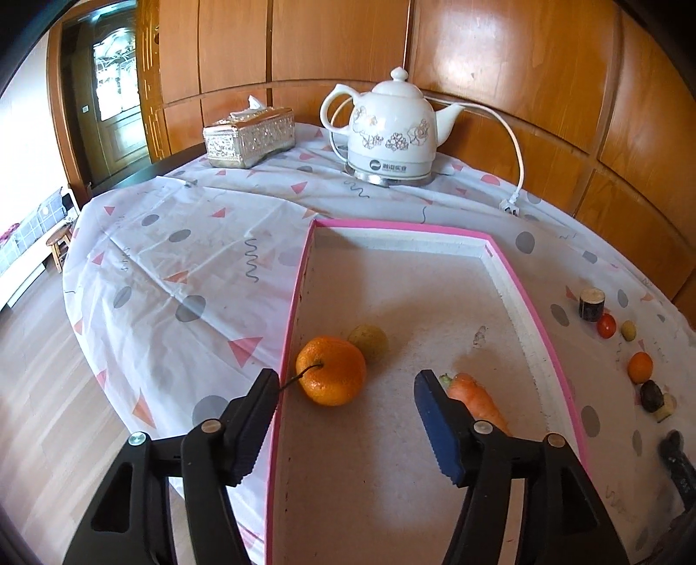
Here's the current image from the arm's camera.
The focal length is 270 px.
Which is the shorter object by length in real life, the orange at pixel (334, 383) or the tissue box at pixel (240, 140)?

the orange

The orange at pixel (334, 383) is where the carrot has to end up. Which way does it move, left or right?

left

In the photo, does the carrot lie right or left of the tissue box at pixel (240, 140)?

right

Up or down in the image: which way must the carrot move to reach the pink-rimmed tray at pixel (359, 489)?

down

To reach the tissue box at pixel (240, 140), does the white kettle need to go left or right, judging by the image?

left

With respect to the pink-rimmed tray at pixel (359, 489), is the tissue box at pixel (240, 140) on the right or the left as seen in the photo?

left

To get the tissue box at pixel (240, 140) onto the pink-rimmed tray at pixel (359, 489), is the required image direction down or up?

down

